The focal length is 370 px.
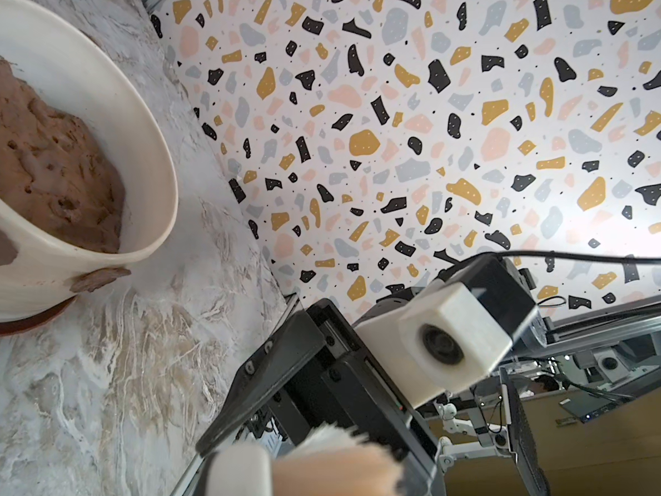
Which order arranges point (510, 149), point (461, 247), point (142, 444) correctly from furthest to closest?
point (461, 247)
point (510, 149)
point (142, 444)

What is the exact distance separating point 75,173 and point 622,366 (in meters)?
0.96

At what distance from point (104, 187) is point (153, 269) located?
0.19 m

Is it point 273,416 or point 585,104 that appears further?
point 585,104

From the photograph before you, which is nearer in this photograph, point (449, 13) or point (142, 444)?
point (142, 444)

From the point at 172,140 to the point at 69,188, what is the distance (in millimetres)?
414

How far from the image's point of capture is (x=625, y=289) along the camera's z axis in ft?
2.80

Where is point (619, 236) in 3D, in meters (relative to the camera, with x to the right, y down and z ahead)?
(0.568, -0.020, 0.848)

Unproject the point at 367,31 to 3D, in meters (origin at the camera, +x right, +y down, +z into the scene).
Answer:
(0.069, -0.412, 0.798)

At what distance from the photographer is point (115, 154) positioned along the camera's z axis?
0.36m

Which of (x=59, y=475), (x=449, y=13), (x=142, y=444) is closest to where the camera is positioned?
(x=59, y=475)

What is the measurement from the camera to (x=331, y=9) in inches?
31.22

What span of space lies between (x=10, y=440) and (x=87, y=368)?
0.09 meters

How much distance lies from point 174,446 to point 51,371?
176 mm

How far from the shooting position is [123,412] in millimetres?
384

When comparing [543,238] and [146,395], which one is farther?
[543,238]

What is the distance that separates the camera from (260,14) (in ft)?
2.65

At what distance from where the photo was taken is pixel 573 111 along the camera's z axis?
2.616 feet

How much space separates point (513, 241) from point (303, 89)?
0.55 meters

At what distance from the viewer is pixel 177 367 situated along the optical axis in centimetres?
48.1

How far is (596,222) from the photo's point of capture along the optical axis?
845mm

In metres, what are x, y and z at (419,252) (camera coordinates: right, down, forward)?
(0.197, 0.012, 0.905)

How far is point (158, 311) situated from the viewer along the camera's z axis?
48.5 cm
